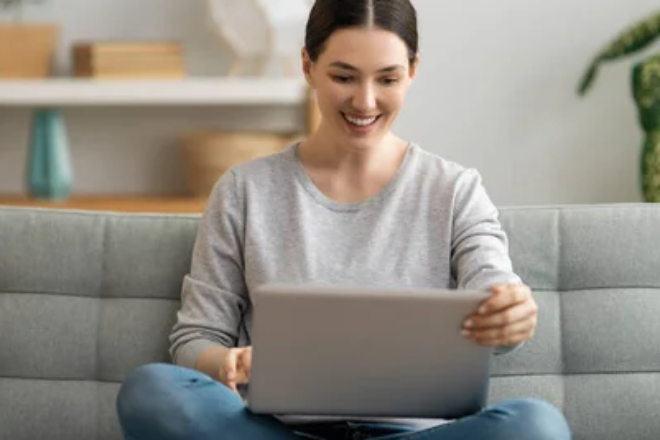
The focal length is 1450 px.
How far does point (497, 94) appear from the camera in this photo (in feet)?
13.7

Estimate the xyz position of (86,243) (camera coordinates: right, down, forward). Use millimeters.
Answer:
(-392, 37, 2331)

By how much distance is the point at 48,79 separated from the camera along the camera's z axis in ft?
13.0

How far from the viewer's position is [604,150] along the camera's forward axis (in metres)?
4.21

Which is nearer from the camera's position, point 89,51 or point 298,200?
point 298,200

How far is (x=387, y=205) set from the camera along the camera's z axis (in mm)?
2195

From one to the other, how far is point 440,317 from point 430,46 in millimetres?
2456

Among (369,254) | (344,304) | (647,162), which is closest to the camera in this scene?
(344,304)

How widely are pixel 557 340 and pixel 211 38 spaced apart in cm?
216

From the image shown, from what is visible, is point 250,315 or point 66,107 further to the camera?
point 66,107

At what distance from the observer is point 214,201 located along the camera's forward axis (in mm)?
2230

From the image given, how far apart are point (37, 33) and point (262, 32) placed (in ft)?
2.07

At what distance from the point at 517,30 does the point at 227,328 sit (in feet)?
7.33

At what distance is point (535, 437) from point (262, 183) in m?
0.62

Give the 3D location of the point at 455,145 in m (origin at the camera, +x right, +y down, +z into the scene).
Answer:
(0.36, -0.21, 4.20)

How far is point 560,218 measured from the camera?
91.5 inches

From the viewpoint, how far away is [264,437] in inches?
76.9

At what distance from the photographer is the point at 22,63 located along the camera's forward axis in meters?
4.06

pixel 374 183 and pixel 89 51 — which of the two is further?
pixel 89 51

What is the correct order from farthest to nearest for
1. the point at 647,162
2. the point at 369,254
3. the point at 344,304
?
1. the point at 647,162
2. the point at 369,254
3. the point at 344,304

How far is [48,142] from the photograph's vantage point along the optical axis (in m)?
4.06

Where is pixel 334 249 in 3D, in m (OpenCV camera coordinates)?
(0.01, 0.04, 2.17)

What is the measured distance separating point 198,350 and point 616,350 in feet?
2.17
